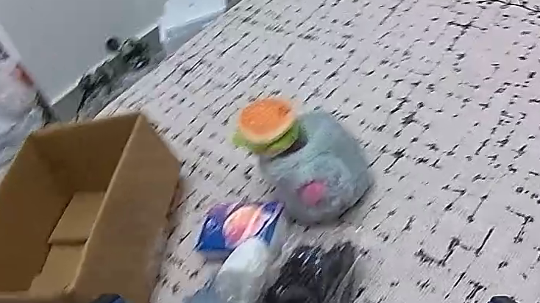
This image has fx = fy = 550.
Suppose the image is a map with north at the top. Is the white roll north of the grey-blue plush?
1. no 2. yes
1.
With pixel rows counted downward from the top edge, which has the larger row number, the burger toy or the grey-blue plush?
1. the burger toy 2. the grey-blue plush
2.
